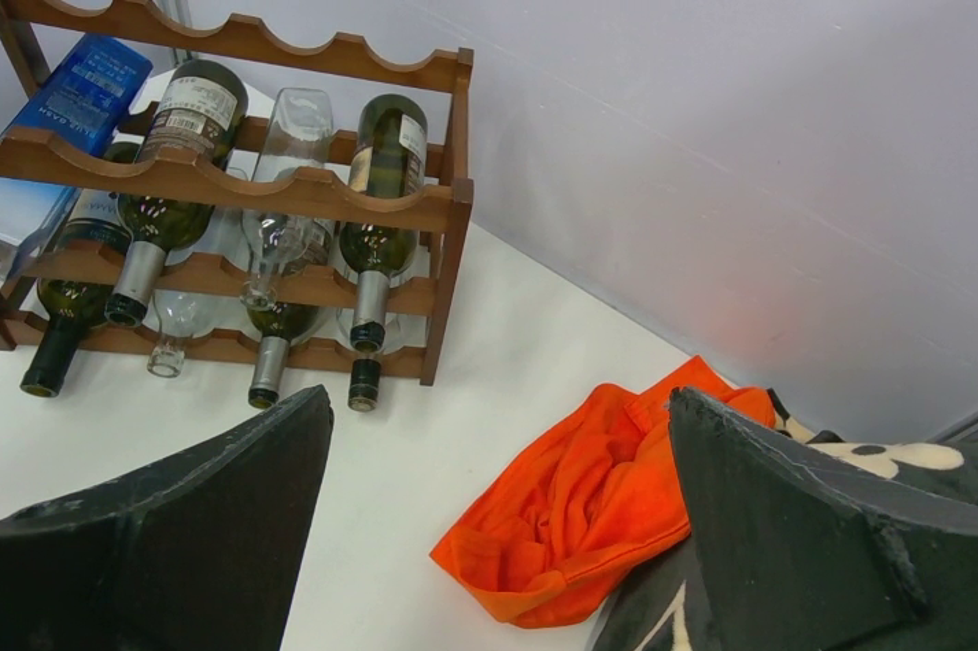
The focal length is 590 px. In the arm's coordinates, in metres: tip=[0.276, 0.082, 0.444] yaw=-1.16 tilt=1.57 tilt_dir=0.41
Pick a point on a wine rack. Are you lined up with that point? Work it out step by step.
Wine rack: pixel (33, 156)
Spot straight below the gripper: below the picture
Error right in the picture ≈ -0.294 m
Error up in the picture ≈ 0.271 m
Picture right, in the arm's axes = (cos(yaw), sin(yaw)) = (cos(-1.16), sin(-1.16)) = (0.399, -0.917)
Picture up, in the arm's axes = (-sin(yaw), cos(yaw)) = (0.917, 0.399)
Move = error right · picture right + error up · picture up = -0.294 · (0.399, -0.917) + 0.271 · (0.917, 0.399) = (0.131, 0.378) m
Target = tip + move = (0.276, 0.082) + (0.131, 0.378) = (0.407, 0.460) m
Distance to move = √(0.131² + 0.378²) = 0.400 m
Lined up (within 0.02 m)? 0.400 ≥ 0.02, so no
